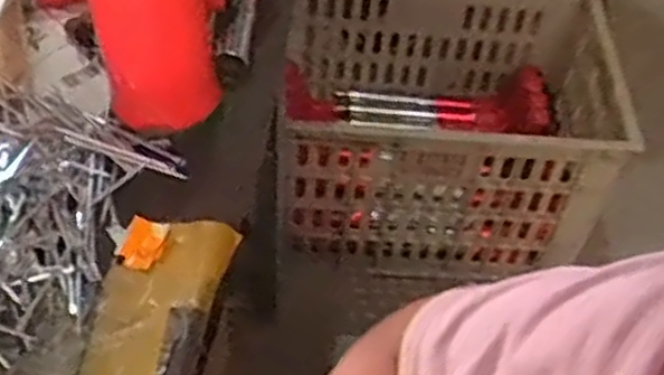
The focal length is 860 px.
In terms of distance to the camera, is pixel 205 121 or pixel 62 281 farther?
pixel 205 121

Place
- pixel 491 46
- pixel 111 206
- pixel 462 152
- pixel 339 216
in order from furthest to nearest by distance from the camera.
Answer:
1. pixel 491 46
2. pixel 339 216
3. pixel 462 152
4. pixel 111 206

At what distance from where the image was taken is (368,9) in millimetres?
1391

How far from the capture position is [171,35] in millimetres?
597

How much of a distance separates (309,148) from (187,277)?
559 millimetres

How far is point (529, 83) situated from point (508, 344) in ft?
3.635

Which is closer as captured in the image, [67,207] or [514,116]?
[67,207]

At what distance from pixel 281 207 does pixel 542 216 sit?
14.72 inches

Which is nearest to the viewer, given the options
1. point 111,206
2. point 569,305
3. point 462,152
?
point 569,305

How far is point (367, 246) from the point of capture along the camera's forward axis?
4.278 ft

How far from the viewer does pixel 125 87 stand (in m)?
0.635

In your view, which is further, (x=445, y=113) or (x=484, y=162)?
(x=445, y=113)

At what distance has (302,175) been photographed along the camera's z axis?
116.7 cm

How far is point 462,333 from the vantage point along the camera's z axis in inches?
15.20

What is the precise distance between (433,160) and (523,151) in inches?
4.66

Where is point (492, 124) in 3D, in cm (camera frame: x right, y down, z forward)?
(27.4, -10.7, 147.0)

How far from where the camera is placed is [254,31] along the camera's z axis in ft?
2.357

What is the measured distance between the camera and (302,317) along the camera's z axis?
1.224 meters

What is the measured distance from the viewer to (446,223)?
126.5cm

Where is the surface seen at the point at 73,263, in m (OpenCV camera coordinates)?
(-0.171, 0.050, 0.575)

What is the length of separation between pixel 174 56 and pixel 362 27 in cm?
85.3

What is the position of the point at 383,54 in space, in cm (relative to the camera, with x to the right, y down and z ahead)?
(8.8, -22.6, 146.6)

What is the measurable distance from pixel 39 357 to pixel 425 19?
98.3 centimetres
